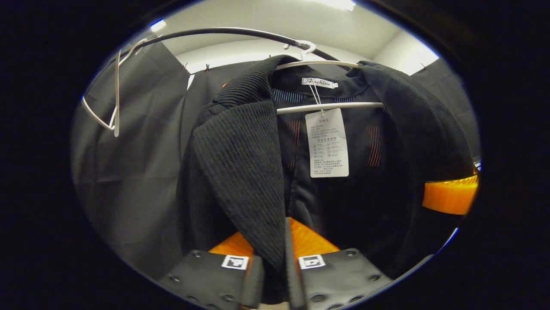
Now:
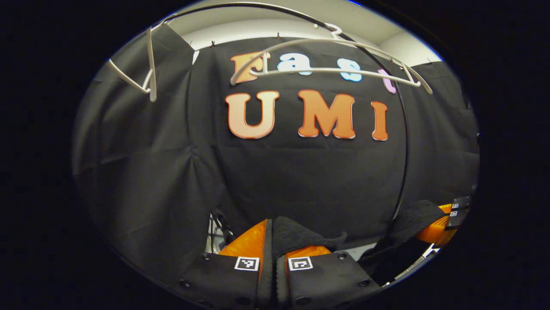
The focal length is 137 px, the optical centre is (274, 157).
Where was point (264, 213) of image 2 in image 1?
hidden
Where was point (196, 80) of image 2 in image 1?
[190, 107]
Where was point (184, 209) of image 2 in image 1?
[176, 235]
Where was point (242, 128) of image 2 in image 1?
hidden
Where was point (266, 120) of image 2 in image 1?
hidden
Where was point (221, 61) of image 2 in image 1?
[213, 87]
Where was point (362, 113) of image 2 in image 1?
hidden
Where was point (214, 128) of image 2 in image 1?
hidden
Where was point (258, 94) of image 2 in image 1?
hidden
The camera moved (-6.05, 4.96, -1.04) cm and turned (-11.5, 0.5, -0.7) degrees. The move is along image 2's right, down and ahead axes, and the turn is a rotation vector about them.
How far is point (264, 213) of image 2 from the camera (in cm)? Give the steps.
In image 1: hidden, so can't triangulate
Depth ~ 77.4 cm
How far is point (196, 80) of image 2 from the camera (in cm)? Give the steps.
In image 1: (190, 107)
Lens distortion: too large to triangulate
Depth ~ 69.6 cm
